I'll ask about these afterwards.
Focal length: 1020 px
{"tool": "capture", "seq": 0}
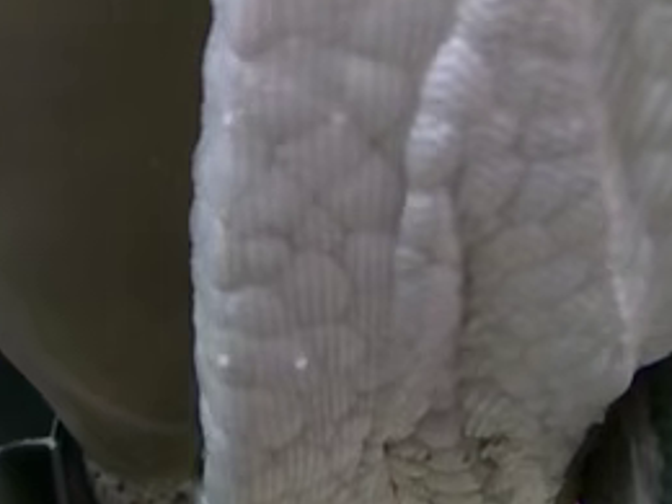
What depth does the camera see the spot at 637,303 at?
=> approximately 6.4 centimetres
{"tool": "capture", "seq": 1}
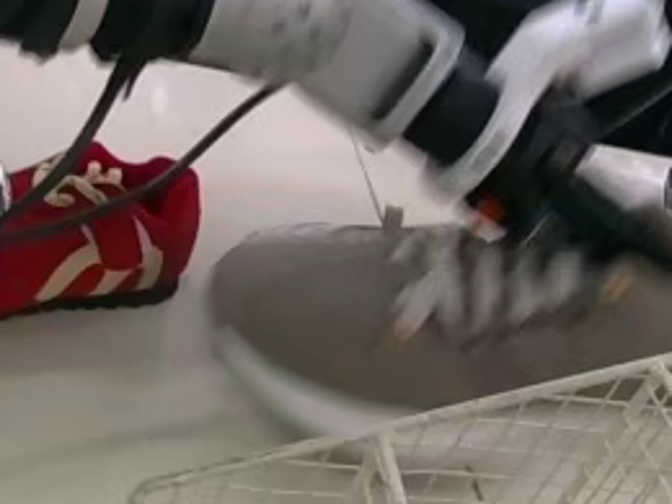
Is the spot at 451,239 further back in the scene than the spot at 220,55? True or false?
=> true
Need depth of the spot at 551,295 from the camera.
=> approximately 43.3 centimetres
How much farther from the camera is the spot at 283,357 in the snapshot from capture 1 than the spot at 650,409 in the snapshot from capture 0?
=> 39.0 centimetres
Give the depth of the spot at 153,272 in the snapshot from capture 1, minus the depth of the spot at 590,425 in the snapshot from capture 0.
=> 40.5 centimetres
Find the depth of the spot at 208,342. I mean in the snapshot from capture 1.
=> approximately 49.7 centimetres
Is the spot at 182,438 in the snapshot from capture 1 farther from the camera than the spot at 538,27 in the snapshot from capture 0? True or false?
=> true
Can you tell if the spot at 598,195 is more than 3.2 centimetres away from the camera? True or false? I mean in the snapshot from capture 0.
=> true
